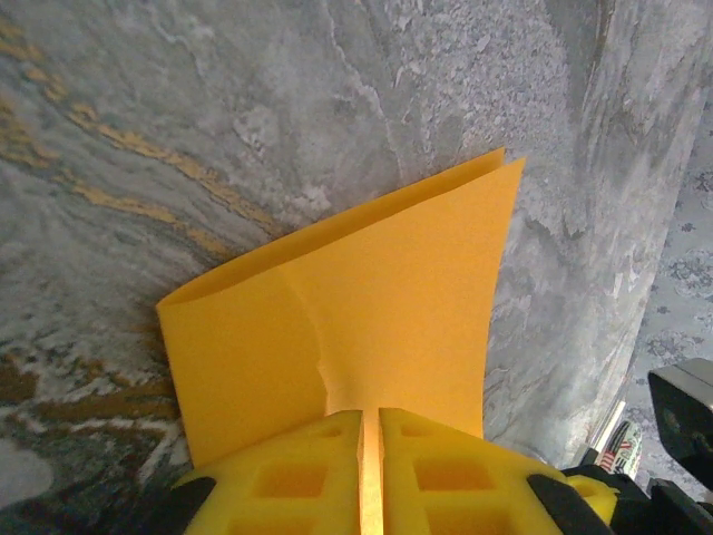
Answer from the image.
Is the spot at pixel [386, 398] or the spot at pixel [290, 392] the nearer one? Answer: the spot at pixel [290, 392]
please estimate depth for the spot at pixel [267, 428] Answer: 2.9 inches
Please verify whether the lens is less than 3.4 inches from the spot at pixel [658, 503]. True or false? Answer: false
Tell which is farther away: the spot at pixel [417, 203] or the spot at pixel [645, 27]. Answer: the spot at pixel [645, 27]
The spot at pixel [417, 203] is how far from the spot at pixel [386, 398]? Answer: 1.8 inches
